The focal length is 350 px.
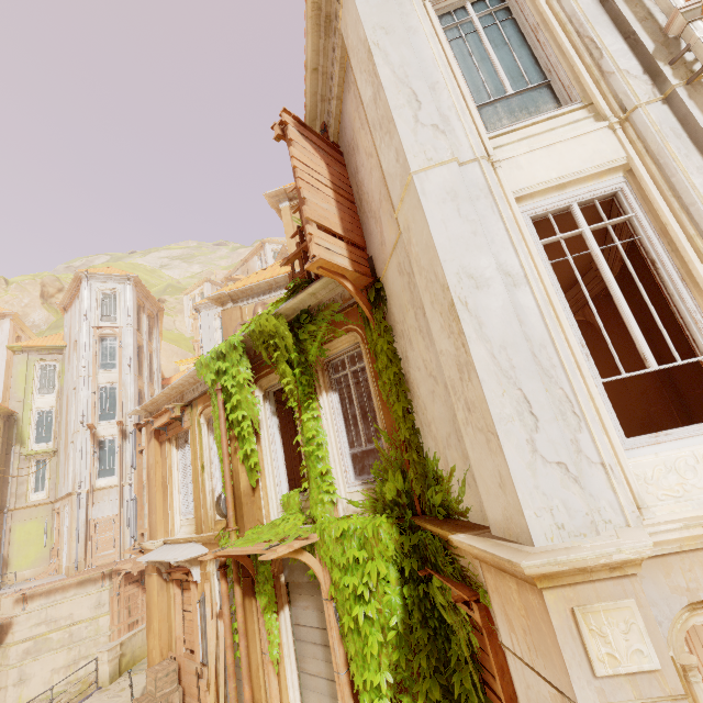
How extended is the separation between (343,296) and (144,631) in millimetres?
17417

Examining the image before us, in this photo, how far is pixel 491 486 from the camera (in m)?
3.32

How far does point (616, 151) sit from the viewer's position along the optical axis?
383 cm

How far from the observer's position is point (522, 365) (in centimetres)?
320

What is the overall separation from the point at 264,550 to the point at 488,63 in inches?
327

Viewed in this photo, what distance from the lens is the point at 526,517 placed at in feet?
9.44

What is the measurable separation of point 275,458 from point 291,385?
2.08 meters

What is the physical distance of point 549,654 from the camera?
2.62 meters

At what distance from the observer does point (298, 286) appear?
7.17 meters

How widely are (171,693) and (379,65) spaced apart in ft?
46.9

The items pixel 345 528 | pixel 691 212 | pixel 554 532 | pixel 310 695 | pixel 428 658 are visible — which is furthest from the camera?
pixel 310 695

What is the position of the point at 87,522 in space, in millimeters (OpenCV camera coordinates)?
(-16640, 10759, 22141)

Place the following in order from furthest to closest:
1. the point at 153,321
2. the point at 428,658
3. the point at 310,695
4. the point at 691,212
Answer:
1. the point at 153,321
2. the point at 310,695
3. the point at 428,658
4. the point at 691,212

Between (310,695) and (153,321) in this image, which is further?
(153,321)

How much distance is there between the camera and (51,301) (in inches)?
1898

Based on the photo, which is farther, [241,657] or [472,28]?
[241,657]

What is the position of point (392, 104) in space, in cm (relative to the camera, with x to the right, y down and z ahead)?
(51, -303, 432)

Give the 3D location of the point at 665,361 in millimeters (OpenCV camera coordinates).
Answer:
(5597, 186, 6273)

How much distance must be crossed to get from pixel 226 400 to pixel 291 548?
4.15m

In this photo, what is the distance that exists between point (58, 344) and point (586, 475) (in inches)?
1449

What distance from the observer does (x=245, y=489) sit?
838 centimetres

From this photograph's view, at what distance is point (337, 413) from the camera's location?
742cm
